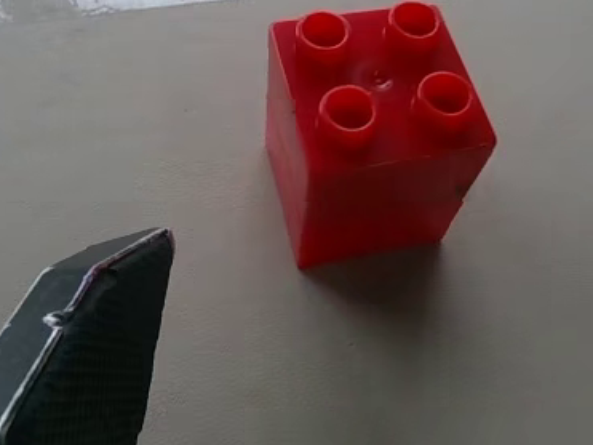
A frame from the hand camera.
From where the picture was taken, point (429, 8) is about 108 millimeters away.
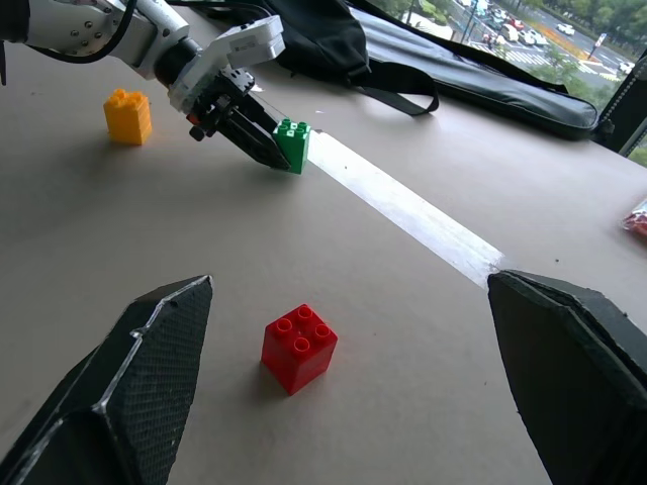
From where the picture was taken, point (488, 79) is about 647 millimeters away.
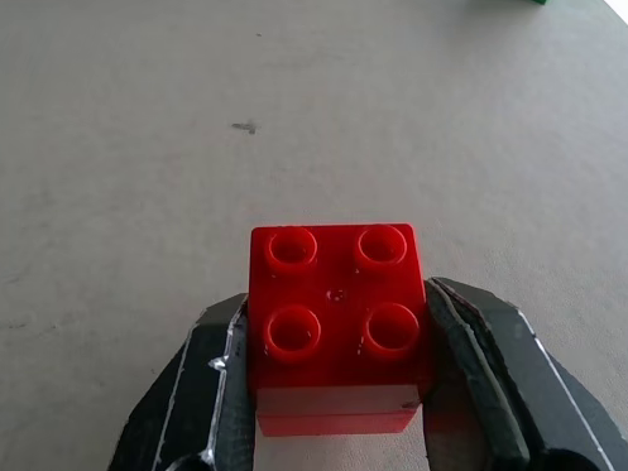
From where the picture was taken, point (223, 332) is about 75 millimeters away.
